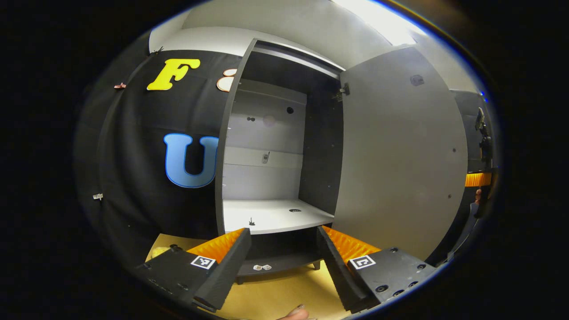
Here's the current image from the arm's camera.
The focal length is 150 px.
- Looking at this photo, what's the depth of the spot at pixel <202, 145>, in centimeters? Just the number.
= 64.4
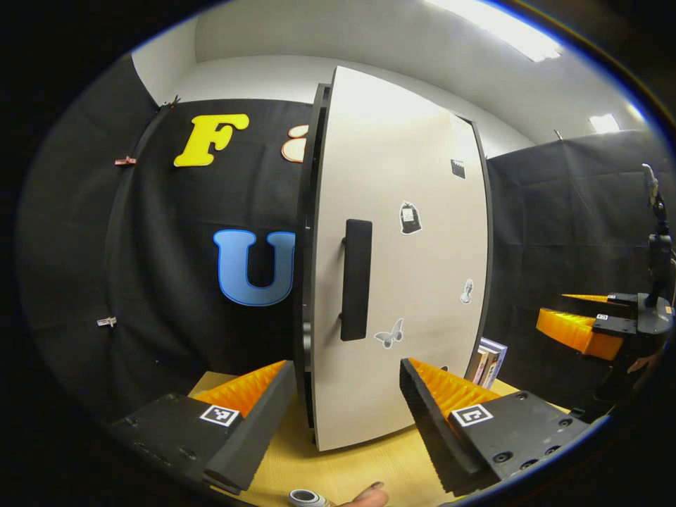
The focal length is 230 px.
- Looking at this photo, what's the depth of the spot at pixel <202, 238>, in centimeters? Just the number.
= 71.3
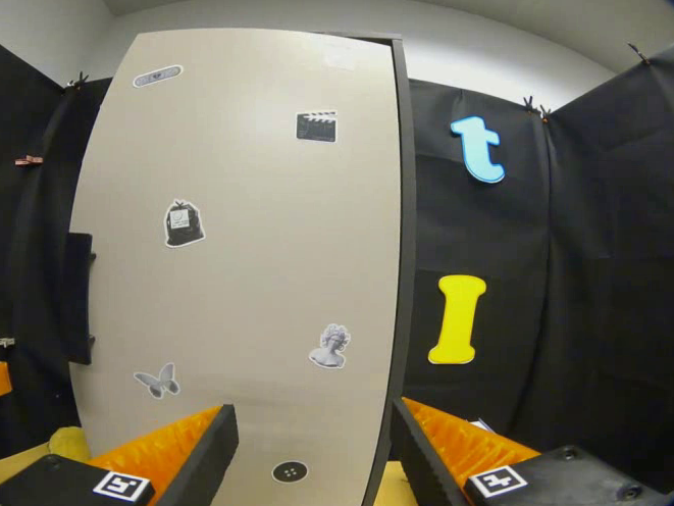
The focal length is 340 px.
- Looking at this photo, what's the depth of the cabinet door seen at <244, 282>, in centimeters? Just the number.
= 29.5
